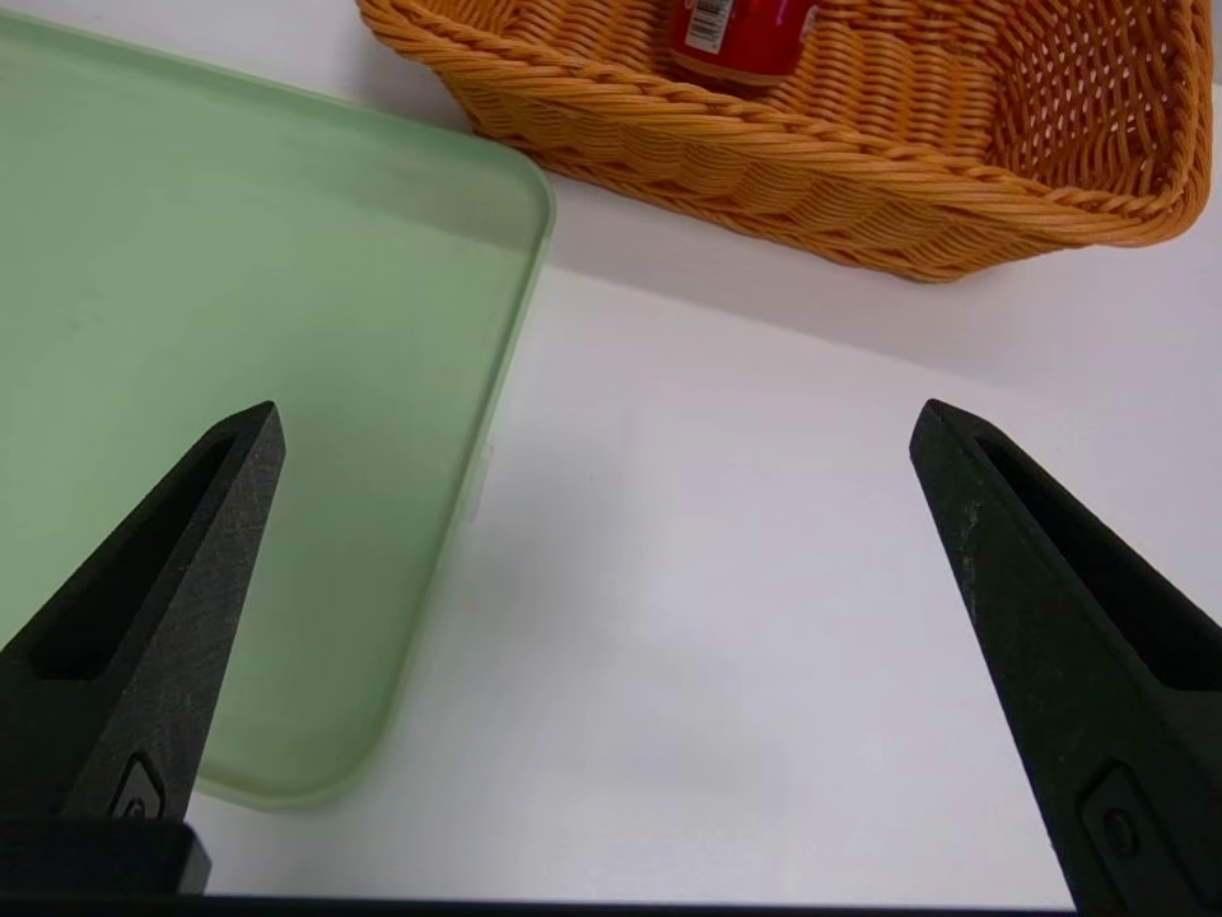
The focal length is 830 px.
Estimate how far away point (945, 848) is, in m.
0.273
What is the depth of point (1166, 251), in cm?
37.2
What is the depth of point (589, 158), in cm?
34.2
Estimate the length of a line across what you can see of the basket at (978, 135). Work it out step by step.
Real size ≈ 25.5 cm
Edge pixels: (498, 140), (1211, 140)
Apparent size = 1211 - 498 = 713 px
